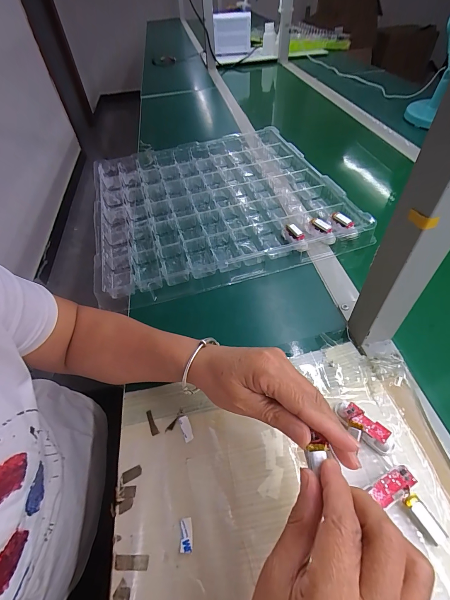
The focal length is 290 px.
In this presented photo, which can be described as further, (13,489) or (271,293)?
(271,293)

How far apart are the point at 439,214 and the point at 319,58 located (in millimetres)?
1617

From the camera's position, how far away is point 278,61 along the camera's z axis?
138.3 centimetres

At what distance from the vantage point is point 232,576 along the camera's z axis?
241 millimetres

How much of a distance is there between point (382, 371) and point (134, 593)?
1.054ft

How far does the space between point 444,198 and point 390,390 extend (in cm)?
21.2

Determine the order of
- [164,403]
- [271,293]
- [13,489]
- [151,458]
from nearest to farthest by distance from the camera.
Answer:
1. [13,489]
2. [151,458]
3. [164,403]
4. [271,293]

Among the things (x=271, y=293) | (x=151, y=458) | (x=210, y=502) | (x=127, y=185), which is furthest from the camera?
(x=127, y=185)

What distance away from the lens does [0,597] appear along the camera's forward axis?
8.51 inches

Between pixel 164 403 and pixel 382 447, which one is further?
pixel 164 403

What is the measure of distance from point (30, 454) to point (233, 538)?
0.650 ft

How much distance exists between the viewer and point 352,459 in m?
0.213

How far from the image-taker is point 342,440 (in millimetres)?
206

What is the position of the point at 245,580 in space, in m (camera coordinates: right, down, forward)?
(0.017, 0.231, 0.239)

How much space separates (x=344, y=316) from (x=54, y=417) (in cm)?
42.7

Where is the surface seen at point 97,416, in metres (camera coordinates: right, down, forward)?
(-0.200, 0.184, 0.458)

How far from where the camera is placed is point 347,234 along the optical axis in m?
0.481

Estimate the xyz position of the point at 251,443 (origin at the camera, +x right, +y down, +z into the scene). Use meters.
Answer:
(0.028, 0.151, 0.305)

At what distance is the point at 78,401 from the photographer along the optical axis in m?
0.465

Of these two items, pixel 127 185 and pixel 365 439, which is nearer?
pixel 365 439

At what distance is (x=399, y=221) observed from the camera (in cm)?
26.5

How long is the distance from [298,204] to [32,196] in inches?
76.69

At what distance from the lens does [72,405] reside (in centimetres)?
45.0
